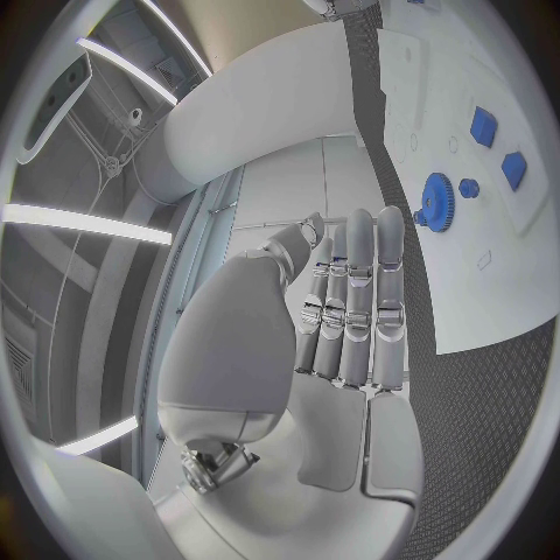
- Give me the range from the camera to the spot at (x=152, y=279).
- 137.7cm
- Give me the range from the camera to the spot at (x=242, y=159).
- 113.4cm
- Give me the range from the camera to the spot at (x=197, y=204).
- 152.2cm
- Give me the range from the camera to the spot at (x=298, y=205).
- 122.4cm
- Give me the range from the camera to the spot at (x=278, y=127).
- 90.4cm
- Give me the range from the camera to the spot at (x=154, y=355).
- 129.0cm
